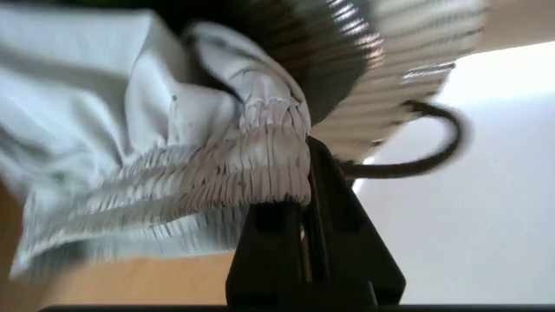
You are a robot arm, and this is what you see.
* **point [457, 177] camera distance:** 60 centimetres
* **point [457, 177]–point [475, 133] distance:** 10 centimetres
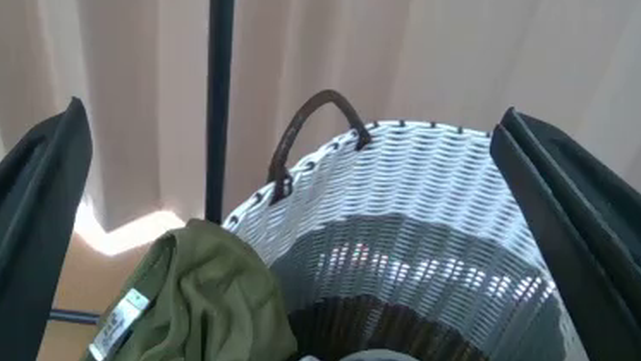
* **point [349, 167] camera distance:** 61 centimetres
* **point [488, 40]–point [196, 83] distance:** 45 centimetres
